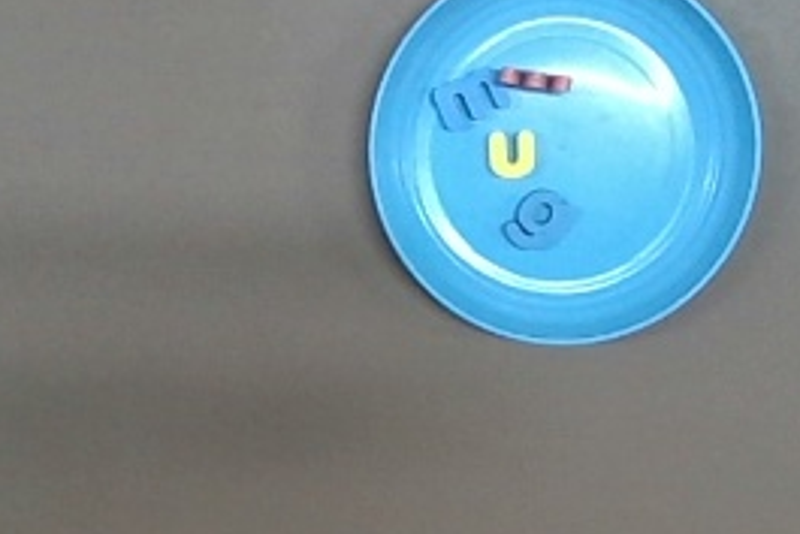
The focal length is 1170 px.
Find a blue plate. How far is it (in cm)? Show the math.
Location: (566, 137)
Edges: (369, 147), (759, 147)
Span in the image = 759 − 369 = 390 px
Real span ≈ 19.6 cm
Distance from the camera = focal length × real span / span in the image = 1170 × 19.6 / 390 = 58.8 cm
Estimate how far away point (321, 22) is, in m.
0.60
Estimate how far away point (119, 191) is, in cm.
61.8
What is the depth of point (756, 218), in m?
0.62
